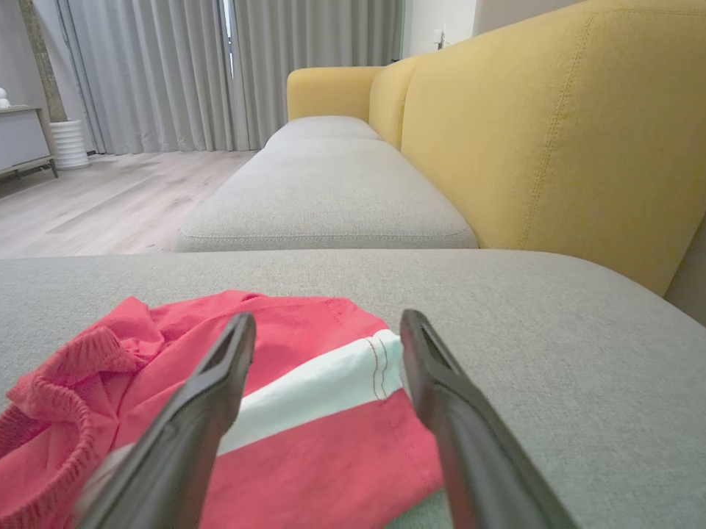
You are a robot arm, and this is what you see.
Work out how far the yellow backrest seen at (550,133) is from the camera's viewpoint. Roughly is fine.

It's about 55 centimeters away.

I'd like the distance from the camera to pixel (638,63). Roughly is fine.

Its depth is about 50 centimeters.

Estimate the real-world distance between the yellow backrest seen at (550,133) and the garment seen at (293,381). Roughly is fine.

The distance is about 55 centimeters.

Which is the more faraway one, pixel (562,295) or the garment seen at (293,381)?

Pixel (562,295) is further away.

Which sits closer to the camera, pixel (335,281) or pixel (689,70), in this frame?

The nearer one is pixel (335,281).

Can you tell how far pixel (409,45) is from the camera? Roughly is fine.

299 centimeters from the camera.

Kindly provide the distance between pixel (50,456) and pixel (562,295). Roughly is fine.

It comes to 41 centimeters.

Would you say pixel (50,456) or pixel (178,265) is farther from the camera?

Pixel (178,265) is deeper.

